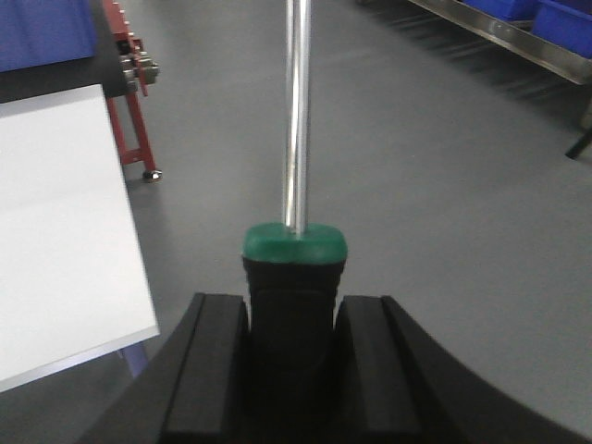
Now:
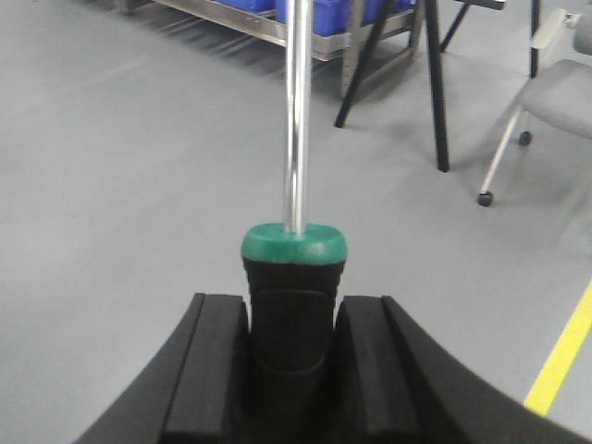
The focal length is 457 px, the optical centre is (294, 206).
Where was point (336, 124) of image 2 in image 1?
[568, 154]
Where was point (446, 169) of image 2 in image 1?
out of view
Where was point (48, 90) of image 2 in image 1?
[284, 62]
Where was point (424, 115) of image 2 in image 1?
out of view
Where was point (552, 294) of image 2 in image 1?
out of view
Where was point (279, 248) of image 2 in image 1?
moved
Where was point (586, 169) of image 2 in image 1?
out of view
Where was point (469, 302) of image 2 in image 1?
out of view
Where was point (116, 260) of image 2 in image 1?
hidden
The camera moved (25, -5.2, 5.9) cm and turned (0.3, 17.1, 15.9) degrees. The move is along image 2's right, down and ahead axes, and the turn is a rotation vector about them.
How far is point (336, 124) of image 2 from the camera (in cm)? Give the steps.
In image 1: (568, 154)
Lens distortion: small
Corrected for the turn = (568, 154) rotated by (-0.3, -17.1, -15.9) degrees = (387, 115)
Disparity in x = 387 - 336 = 51 px
Pixels from centre = 387 - 294 = 93 px
Depth = (focal length × move right - pixels from centre × move ahead) / disparity = (457 × 25 - 93 × 5.9) / 51 = (11425 - 548.7) / 51 = 10876.3 / 51 = 213.3 cm
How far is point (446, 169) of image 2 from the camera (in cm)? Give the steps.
In image 1: out of view, so can't triangulate
Estimated depth ≈ 189.0 cm
